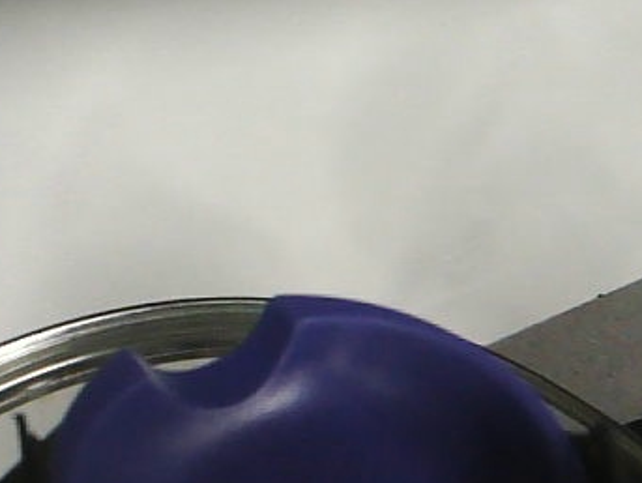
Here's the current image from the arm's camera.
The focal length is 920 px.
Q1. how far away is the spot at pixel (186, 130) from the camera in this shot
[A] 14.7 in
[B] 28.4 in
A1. A

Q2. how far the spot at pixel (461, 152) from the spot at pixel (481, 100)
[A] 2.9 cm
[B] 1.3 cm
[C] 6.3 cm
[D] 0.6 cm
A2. A

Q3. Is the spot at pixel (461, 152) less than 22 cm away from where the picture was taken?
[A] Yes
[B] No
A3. B

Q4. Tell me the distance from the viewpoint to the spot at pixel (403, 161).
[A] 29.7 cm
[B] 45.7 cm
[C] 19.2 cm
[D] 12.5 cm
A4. B

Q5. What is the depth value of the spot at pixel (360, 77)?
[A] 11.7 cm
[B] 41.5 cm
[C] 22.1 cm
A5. B

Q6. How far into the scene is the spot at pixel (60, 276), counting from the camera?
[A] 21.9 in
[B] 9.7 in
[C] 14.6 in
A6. C

